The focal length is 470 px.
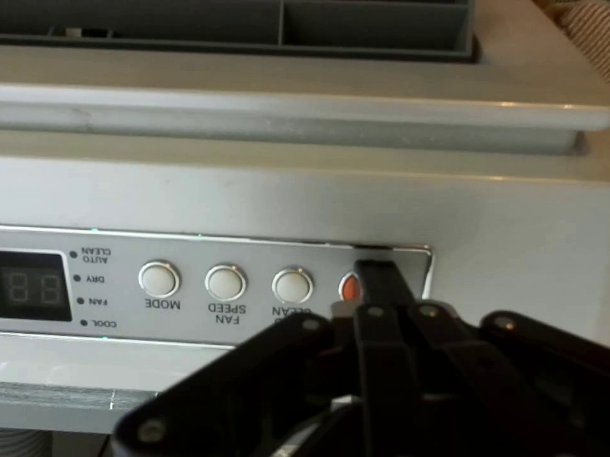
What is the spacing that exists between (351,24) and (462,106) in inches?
2.89

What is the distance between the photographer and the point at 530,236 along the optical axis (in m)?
0.170

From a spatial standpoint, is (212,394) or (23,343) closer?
(212,394)

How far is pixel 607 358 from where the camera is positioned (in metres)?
0.107

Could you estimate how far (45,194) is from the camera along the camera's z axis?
166mm

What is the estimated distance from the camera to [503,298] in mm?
179

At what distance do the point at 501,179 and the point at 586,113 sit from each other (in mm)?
37

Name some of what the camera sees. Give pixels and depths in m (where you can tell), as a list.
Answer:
- orange button (351, 286)
- aircon (267, 190): 0.165 m

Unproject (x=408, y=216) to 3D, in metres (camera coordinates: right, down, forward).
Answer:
(0.037, -0.004, 0.168)

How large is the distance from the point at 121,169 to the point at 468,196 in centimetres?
12.2

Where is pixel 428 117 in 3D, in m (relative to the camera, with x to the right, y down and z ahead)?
(0.043, -0.039, 0.165)

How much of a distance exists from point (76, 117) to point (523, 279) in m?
0.177

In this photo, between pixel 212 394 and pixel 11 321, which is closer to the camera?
pixel 212 394

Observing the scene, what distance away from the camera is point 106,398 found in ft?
0.831

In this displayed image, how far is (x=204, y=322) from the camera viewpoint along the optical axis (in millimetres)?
184

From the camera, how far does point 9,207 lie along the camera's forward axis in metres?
0.168

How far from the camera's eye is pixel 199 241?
17.2 cm

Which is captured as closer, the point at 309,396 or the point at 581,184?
the point at 309,396
